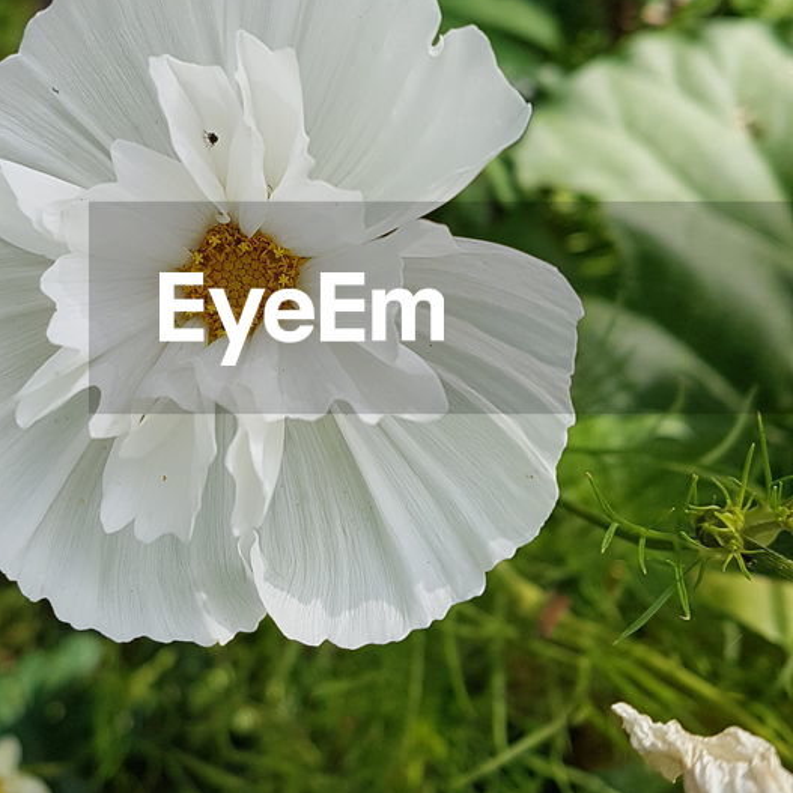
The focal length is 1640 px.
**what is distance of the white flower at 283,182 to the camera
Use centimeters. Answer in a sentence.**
Relative to the camera, the white flower at 283,182 sits at a depth of 16.5 centimetres.

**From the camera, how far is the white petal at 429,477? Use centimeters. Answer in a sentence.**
Along the camera's viewing axis, the white petal at 429,477 is 17.8 centimetres out.

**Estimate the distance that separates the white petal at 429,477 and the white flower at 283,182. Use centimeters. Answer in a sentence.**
The distance from the white petal at 429,477 to the white flower at 283,182 is 3.7 centimetres.

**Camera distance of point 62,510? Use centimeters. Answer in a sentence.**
Point 62,510 is at a depth of 17.9 centimetres.

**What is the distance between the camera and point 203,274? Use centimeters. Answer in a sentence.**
Point 203,274 sits 17.8 centimetres from the camera.

